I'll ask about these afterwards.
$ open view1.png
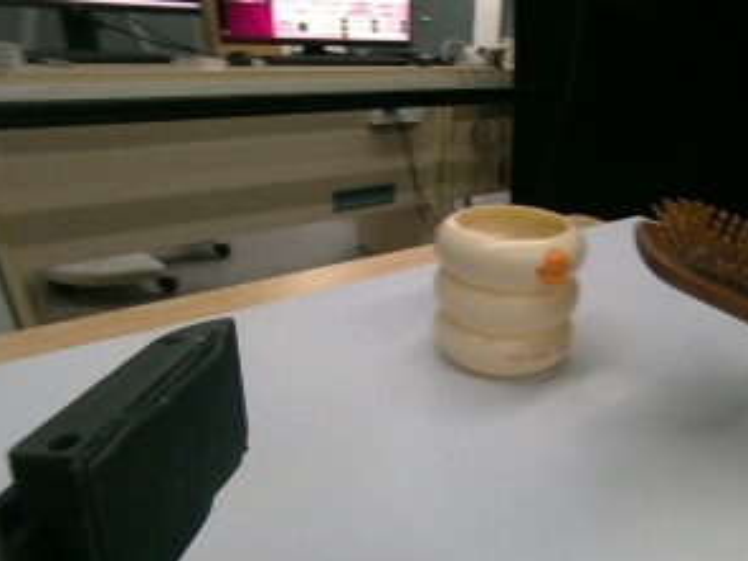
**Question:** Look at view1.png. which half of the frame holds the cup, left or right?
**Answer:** right

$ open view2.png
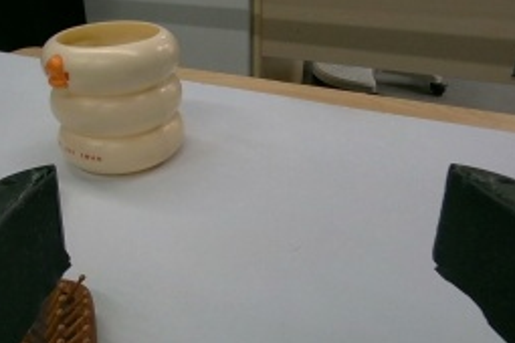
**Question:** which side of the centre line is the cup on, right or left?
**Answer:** left

